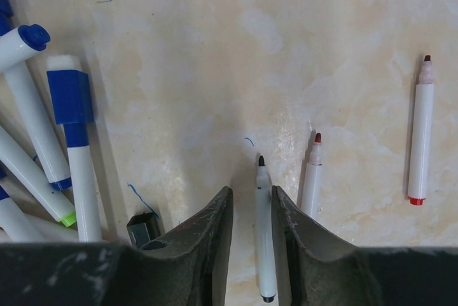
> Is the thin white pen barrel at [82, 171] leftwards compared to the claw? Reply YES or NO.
YES
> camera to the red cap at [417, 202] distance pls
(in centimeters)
16.4
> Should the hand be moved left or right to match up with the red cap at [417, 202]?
right
